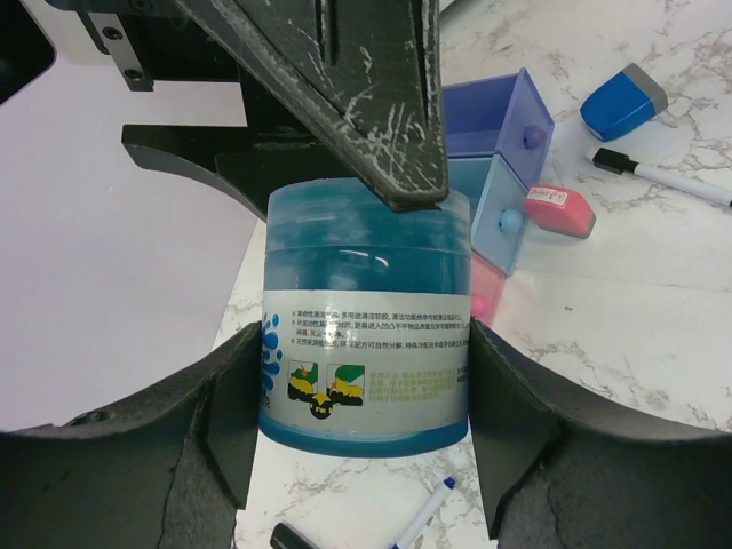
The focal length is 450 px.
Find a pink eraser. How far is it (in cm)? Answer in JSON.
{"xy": [561, 211], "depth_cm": 32.6}
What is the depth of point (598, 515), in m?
0.06
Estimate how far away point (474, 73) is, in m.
0.49
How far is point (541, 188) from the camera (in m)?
0.33
